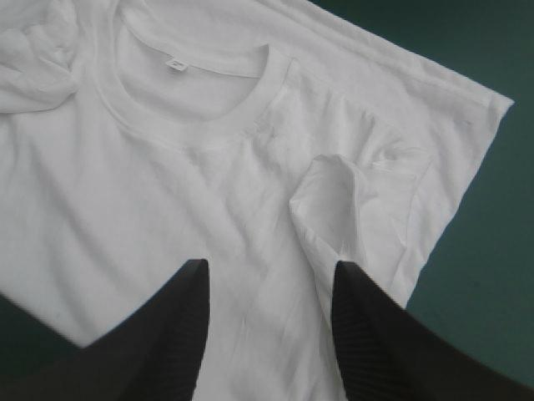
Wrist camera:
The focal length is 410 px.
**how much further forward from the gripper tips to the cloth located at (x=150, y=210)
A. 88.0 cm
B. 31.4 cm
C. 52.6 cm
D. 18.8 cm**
D

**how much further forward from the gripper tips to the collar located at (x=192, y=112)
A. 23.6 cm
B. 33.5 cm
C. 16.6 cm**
A

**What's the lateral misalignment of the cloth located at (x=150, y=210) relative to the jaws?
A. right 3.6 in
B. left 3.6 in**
B

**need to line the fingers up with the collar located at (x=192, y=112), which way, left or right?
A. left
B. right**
A

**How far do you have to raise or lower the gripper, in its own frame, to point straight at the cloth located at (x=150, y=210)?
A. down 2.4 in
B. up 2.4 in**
A

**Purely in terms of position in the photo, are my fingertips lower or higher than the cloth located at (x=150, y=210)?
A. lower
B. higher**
A

